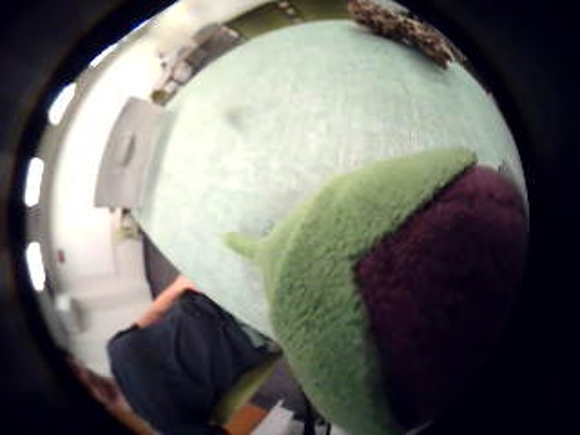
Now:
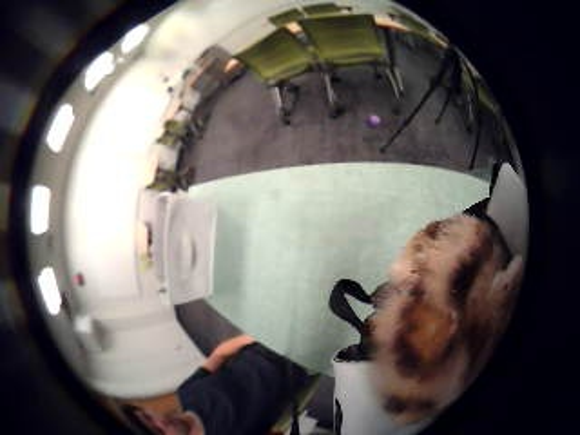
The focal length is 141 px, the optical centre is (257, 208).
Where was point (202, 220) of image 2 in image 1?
[147, 117]
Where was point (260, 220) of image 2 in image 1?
[193, 90]
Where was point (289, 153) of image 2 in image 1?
hidden
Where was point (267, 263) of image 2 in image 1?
[186, 121]
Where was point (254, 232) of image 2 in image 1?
[185, 103]
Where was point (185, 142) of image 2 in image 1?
hidden
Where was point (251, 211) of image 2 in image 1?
[189, 90]
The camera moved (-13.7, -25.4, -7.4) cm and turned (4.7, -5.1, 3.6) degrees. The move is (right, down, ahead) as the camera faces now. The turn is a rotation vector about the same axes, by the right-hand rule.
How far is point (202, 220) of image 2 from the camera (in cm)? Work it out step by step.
In image 1: (147, 117)
Lens distortion: too large to triangulate
Depth by eye ≈ 41.0 cm
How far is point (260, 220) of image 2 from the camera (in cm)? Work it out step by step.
In image 1: (193, 90)
Lens distortion: too large to triangulate
Depth by eye ≈ 33.1 cm
